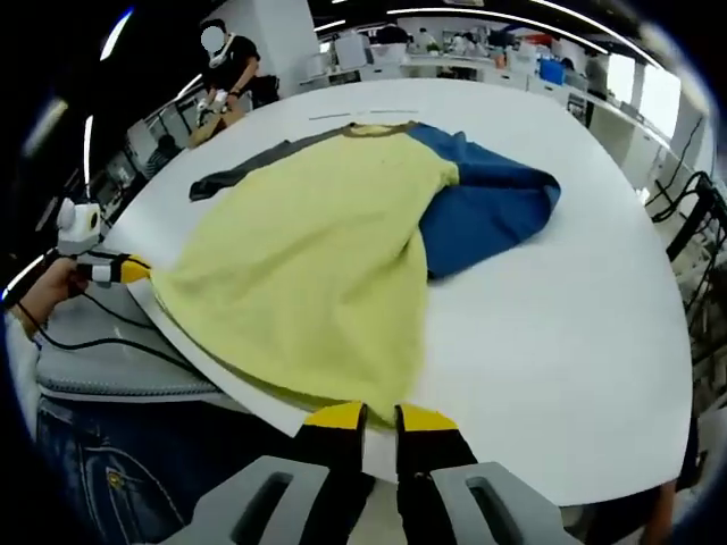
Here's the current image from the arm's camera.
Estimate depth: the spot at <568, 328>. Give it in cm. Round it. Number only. 13
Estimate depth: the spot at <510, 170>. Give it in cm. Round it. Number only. 20
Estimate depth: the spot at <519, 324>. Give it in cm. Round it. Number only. 14
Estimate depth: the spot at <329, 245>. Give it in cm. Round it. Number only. 21
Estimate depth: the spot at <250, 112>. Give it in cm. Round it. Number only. 101
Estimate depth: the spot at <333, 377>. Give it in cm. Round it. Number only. 15
